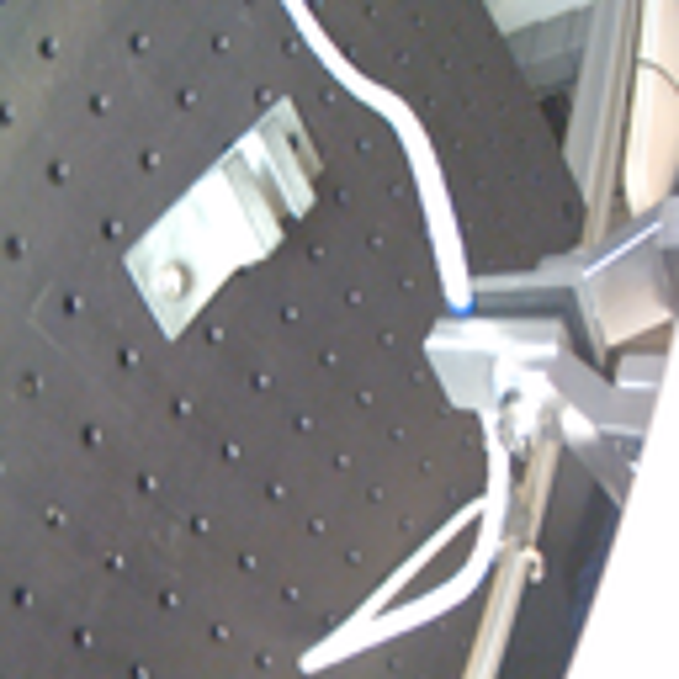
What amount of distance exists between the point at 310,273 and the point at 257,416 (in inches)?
2.04

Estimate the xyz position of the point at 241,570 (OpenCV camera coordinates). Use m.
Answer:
(-0.038, 0.070, 0.215)

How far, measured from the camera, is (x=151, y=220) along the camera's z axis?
196 millimetres

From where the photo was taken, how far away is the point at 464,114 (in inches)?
11.99

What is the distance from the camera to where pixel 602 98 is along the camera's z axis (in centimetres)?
46.7

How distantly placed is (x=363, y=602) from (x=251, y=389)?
9.7 centimetres

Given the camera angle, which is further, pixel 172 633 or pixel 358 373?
pixel 358 373

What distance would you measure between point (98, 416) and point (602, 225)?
416mm

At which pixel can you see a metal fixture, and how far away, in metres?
[230,220], 0.196 metres

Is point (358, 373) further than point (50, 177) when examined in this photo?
Yes

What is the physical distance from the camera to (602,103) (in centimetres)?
46.6

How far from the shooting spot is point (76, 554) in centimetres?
17.6

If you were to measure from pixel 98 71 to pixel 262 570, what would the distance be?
160 mm

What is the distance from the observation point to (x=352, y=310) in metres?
0.252

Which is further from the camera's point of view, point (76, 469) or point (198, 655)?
point (198, 655)

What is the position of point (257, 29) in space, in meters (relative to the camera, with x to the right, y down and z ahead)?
(-0.033, -0.099, 0.224)

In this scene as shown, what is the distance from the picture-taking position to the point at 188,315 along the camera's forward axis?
201 millimetres

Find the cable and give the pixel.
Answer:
(400,124)

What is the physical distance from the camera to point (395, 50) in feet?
0.898
